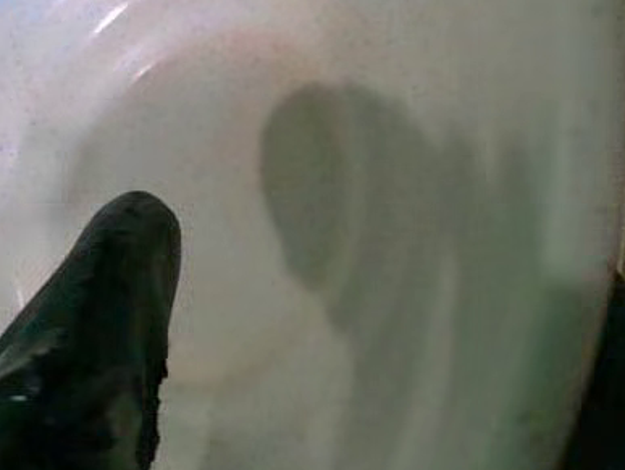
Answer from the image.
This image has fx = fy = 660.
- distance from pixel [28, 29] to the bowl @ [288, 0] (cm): 6.7
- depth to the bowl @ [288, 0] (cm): 12.0
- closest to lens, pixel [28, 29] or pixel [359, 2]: pixel [359, 2]
